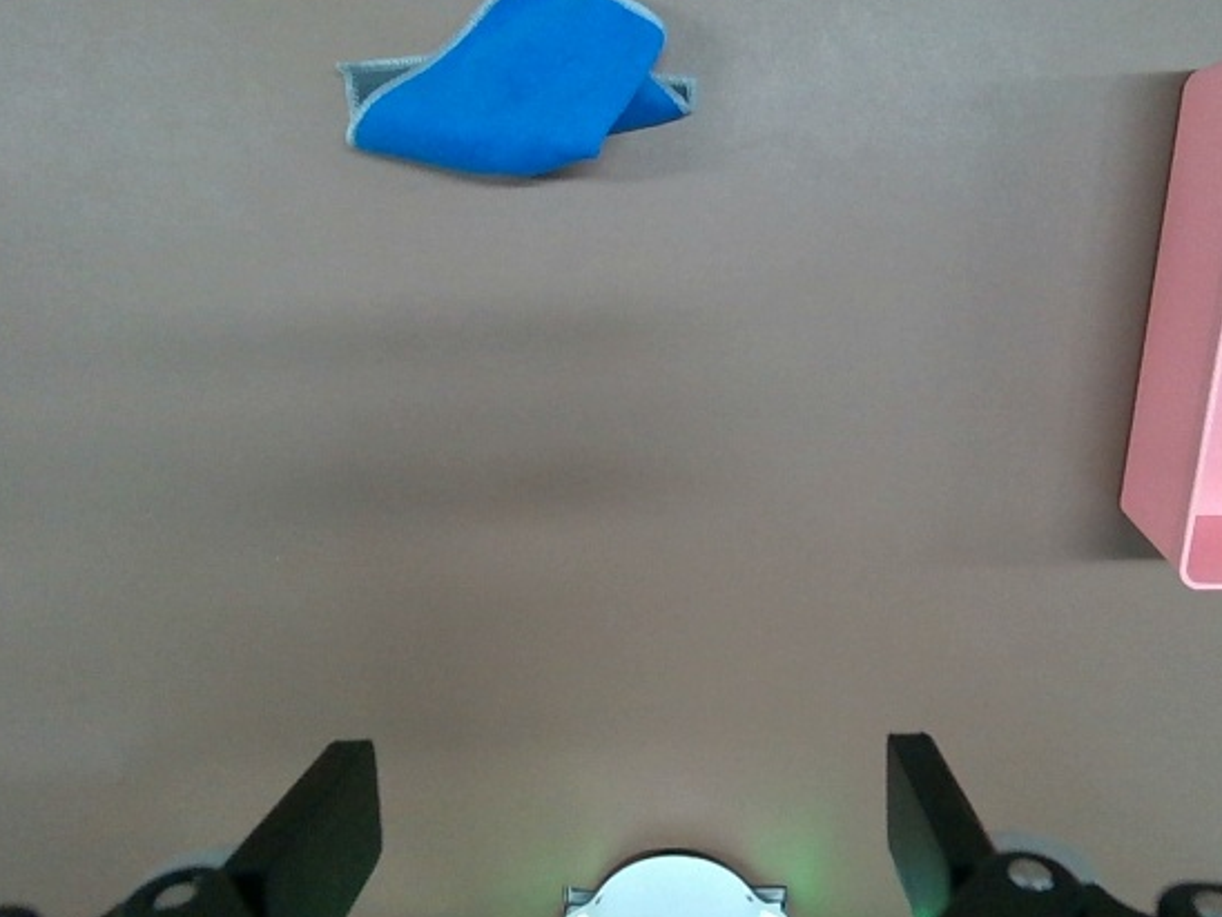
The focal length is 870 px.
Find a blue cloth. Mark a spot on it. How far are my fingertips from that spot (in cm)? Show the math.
Where the fingertips would meet: at (637, 748), depth ≈ 16.4 cm
Blue cloth: at (522, 97), depth ≈ 50.7 cm
Forward = object depth - fingertip depth = 50.7 - 16.4 = 34.3 cm
Right of the fingertips ≈ -9.0 cm
Down from the fingertips ≈ -25.8 cm
Total distance = √(forward² + right² + down²) = √(34.3² + (-9.0)² + (-25.8)²) = 43.9 cm
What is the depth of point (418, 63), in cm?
54.1
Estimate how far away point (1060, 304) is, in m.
0.582
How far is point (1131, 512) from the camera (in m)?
0.603
